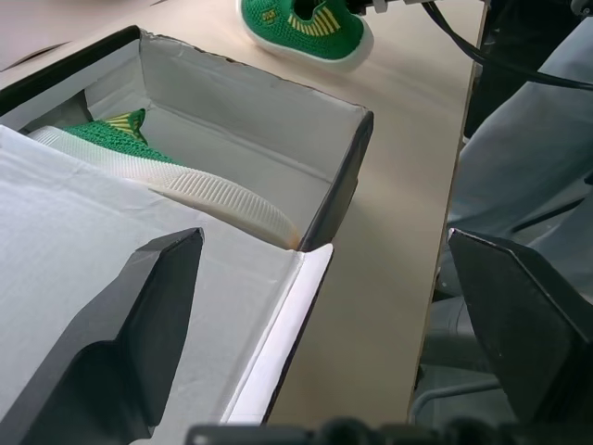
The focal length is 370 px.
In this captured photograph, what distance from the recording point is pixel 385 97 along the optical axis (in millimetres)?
332

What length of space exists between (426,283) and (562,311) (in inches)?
6.37

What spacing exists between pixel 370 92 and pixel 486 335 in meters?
0.287

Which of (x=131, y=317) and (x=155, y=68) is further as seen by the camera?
(x=155, y=68)

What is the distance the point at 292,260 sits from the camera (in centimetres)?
13.4

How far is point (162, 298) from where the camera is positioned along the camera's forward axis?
0.074m

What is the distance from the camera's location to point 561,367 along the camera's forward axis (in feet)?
0.206

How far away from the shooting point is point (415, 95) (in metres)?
0.346

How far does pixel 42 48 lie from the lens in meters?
0.284

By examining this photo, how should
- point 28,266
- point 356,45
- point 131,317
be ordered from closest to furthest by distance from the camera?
point 131,317 < point 28,266 < point 356,45

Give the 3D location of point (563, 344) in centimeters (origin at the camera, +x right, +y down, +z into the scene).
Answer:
(4.6, 2.1, 6.2)

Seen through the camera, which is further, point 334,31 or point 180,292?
point 334,31

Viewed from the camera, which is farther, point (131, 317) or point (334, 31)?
point (334, 31)

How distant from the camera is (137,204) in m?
0.139

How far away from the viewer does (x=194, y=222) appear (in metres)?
0.137

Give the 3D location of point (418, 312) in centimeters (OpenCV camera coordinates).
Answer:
(6.9, 5.0, 20.7)

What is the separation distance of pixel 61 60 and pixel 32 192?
0.333 ft

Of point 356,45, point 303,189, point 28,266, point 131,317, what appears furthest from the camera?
point 356,45

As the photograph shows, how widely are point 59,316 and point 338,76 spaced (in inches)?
11.77

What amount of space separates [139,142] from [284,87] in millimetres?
89

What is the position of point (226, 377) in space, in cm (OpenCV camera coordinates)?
(-2.1, 4.6, 11.0)

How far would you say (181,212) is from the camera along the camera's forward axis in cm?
14.0

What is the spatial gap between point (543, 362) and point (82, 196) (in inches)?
5.92
